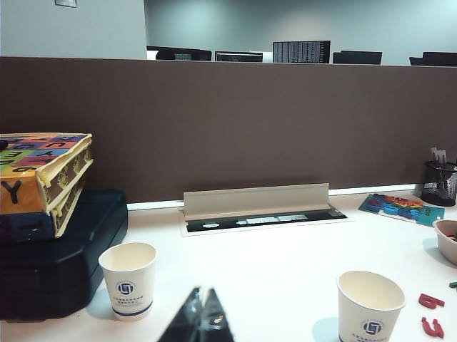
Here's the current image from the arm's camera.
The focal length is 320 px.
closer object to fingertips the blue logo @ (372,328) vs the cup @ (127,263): the blue logo
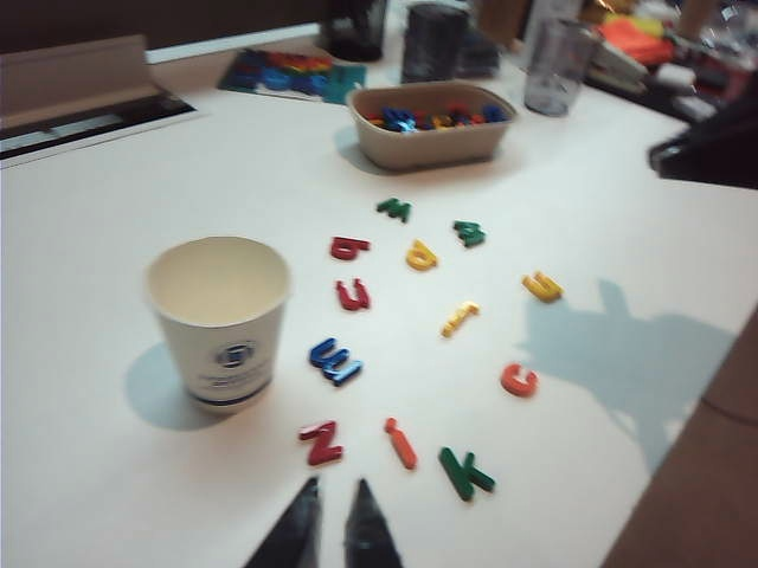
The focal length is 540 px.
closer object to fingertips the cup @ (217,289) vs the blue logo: the blue logo
